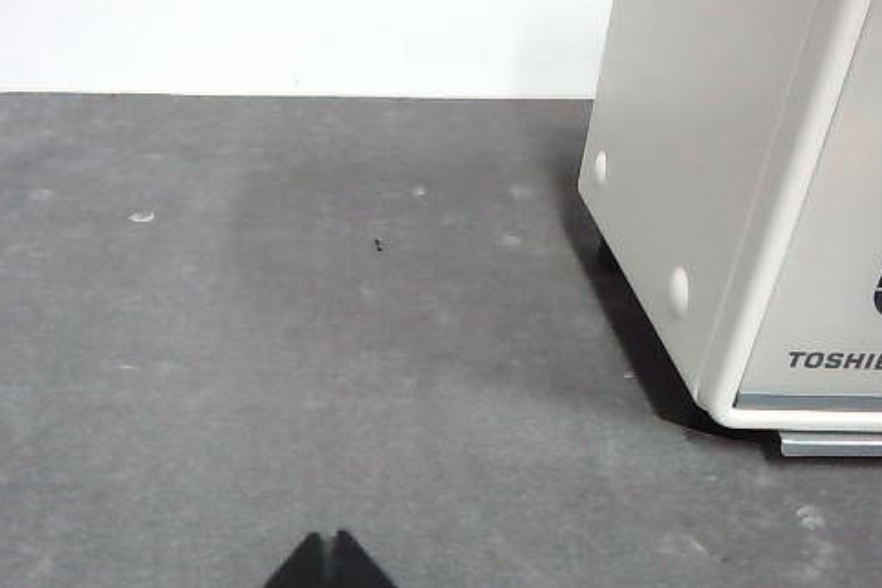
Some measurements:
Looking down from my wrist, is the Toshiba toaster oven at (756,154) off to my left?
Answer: no
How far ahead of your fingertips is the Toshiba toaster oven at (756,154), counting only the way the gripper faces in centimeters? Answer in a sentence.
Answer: Looking down the gripper's axis, the fingertips are behind the Toshiba toaster oven at (756,154) by 16.1cm.
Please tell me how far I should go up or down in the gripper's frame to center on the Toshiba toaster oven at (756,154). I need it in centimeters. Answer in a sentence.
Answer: The up/down move of the end effector in its own frame that lines it up with the Toshiba toaster oven at (756,154) is 3.8cm up.
